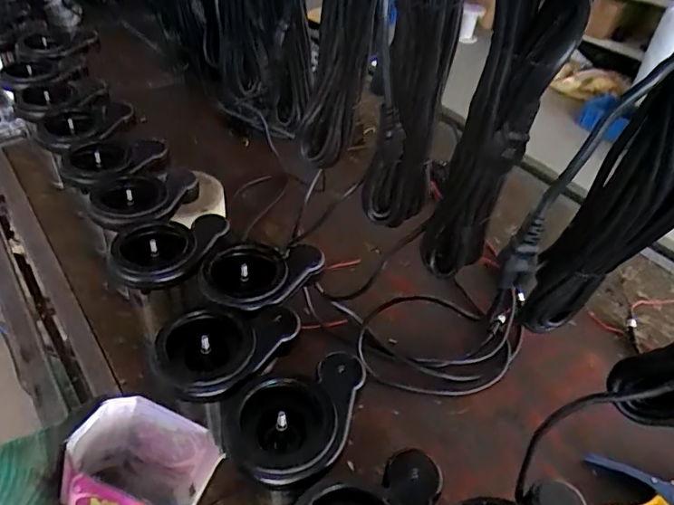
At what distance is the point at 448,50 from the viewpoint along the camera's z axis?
0.474 m

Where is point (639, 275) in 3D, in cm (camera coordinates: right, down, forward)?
(59.9, 4.6, 102.6)

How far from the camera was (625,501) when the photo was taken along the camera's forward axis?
0.681 meters

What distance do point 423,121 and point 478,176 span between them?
0.106 m

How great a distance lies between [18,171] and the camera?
42.01 inches

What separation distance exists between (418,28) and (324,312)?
0.565 m

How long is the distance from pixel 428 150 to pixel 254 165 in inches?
26.44

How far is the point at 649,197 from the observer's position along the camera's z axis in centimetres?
34.5

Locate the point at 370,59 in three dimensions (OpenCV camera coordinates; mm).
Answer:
(38, -221, 592)

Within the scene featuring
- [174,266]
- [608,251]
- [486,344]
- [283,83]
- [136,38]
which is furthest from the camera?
[136,38]

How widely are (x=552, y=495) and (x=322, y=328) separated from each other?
443 mm

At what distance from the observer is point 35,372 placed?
76.0cm

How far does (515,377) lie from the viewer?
803 mm

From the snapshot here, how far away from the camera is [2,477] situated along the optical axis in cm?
34.6

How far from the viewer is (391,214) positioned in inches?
23.93

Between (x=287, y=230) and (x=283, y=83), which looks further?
(x=287, y=230)

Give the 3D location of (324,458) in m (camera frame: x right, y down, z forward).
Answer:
(-0.012, 0.201, 0.504)

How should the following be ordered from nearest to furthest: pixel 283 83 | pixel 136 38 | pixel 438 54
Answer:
pixel 438 54 → pixel 283 83 → pixel 136 38

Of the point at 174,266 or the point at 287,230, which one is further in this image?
the point at 287,230

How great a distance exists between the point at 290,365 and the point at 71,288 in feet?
1.410

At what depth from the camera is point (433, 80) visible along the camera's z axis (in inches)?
19.21

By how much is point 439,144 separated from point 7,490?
466 mm

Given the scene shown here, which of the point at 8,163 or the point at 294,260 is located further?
the point at 8,163
